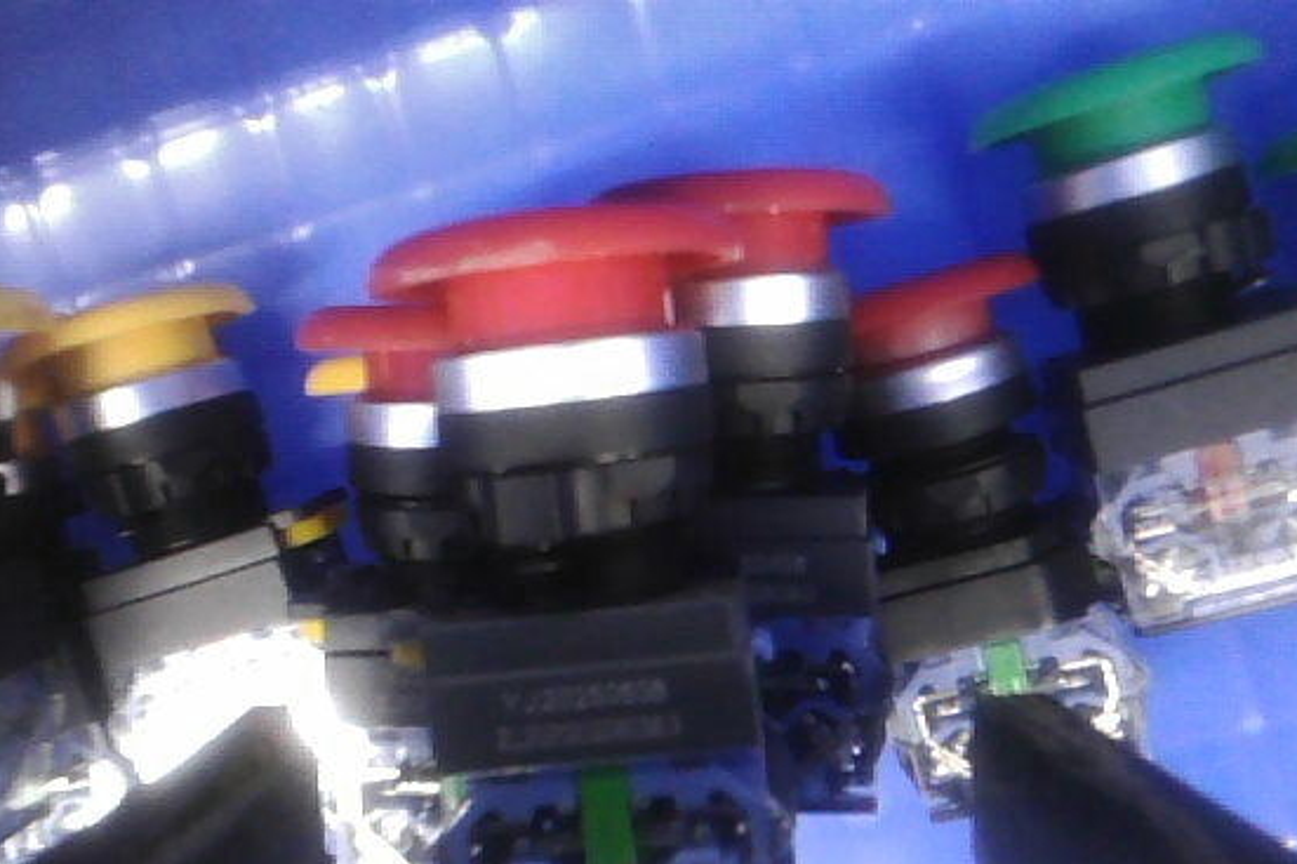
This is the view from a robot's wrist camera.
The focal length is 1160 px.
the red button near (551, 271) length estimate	35 millimeters.
